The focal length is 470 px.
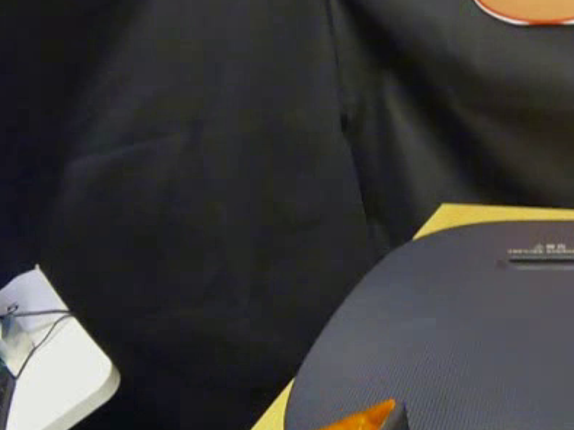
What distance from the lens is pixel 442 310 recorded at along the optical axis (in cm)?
19.0

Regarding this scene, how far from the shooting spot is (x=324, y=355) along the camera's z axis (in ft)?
0.621

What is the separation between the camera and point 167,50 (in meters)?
0.757

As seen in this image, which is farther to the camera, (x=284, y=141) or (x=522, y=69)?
(x=284, y=141)

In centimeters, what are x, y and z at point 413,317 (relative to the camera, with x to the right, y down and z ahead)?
(5.3, 5.1, 19.2)

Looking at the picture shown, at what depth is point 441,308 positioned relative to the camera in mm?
191

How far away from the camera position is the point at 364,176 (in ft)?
2.973

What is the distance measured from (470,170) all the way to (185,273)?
58.3 cm

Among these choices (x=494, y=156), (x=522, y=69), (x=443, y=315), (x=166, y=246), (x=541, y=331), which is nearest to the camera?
(x=541, y=331)

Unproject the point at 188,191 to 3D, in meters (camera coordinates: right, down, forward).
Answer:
(-0.190, -0.047, 0.849)

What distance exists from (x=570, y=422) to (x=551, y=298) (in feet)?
0.242

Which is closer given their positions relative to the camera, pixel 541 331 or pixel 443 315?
pixel 541 331

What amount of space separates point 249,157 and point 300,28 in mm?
281

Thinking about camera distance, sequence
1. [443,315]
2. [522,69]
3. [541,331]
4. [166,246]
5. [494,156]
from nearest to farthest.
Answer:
[541,331], [443,315], [522,69], [494,156], [166,246]

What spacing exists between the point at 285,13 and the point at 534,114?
0.500 meters

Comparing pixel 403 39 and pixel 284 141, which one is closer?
pixel 403 39

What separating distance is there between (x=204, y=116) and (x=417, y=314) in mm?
702

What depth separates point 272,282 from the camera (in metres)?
0.942

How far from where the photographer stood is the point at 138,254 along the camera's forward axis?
2.821 ft

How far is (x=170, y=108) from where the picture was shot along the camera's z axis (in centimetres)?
79.3

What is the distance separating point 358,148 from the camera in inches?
34.86

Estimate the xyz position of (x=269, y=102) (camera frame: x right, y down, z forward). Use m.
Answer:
(-0.045, -0.227, 0.838)

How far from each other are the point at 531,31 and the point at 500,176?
0.921ft
